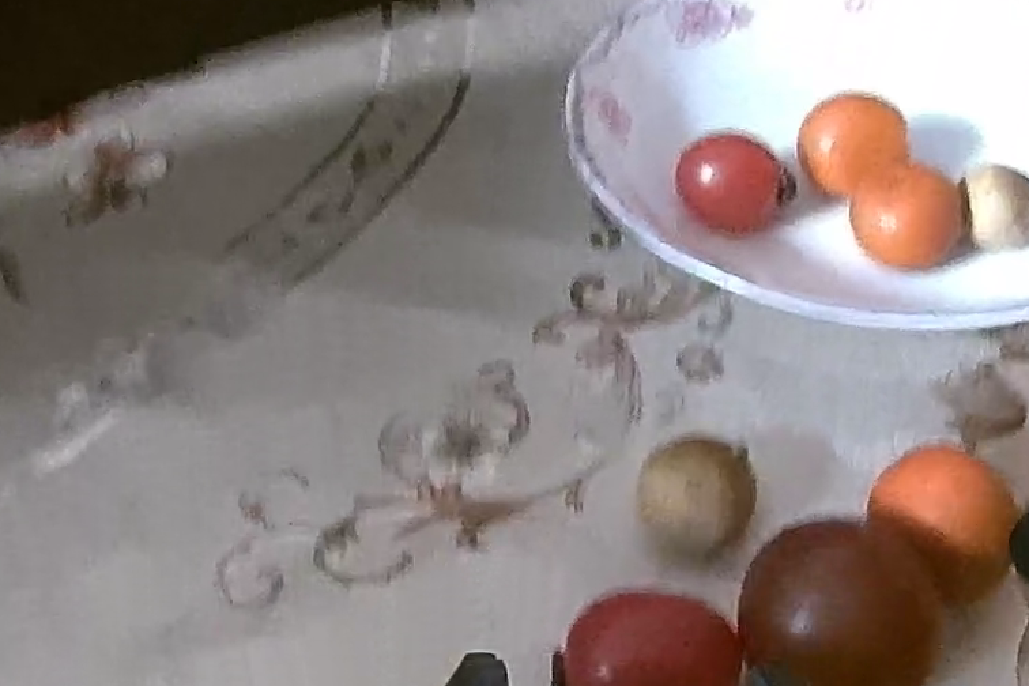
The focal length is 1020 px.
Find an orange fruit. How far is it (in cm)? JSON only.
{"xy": [943, 519], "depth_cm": 19.9}
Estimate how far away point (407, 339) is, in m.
0.274
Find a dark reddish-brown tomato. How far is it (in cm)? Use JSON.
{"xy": [837, 618], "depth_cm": 18.1}
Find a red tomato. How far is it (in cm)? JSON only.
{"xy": [654, 663], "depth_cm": 19.1}
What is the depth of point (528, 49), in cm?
35.0
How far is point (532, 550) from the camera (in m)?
0.234
